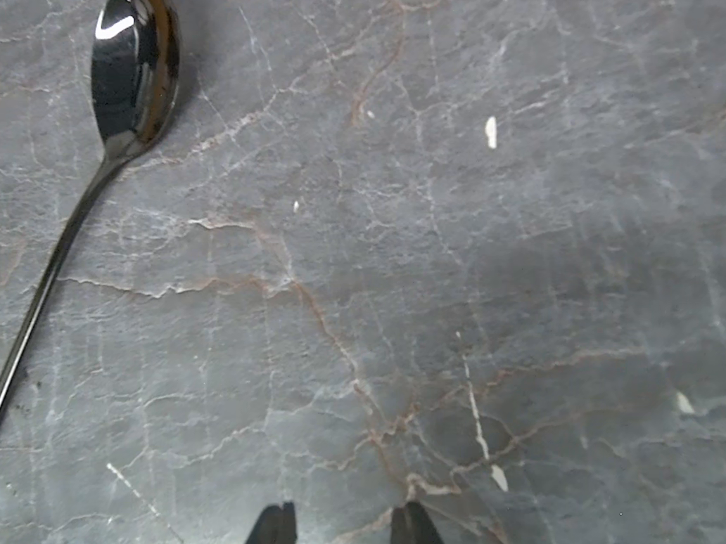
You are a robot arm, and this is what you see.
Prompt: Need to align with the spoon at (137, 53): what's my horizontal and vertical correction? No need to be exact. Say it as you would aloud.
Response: left: seven centimetres and up: seven centimetres

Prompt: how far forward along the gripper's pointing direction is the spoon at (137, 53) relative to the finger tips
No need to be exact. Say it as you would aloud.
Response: ten centimetres

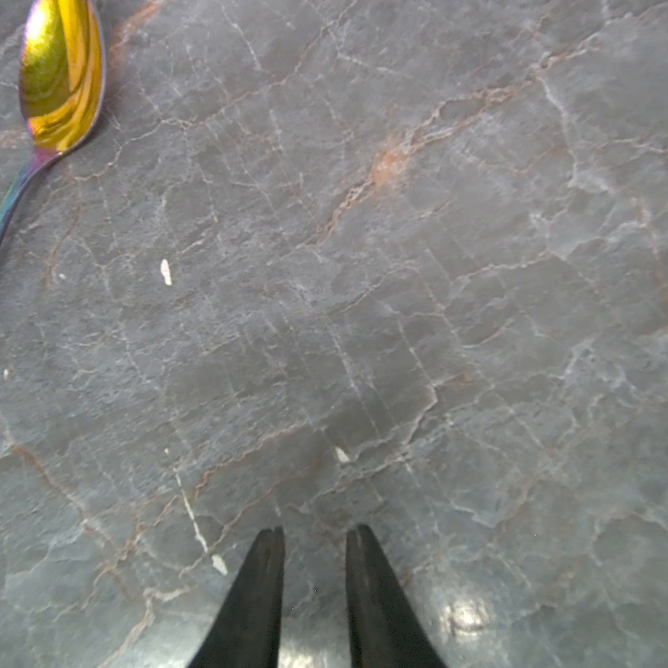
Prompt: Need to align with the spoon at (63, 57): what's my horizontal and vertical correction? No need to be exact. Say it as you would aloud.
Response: left: nine centimetres and up: eleven centimetres

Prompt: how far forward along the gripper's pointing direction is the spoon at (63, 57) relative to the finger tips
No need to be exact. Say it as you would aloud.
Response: nine centimetres

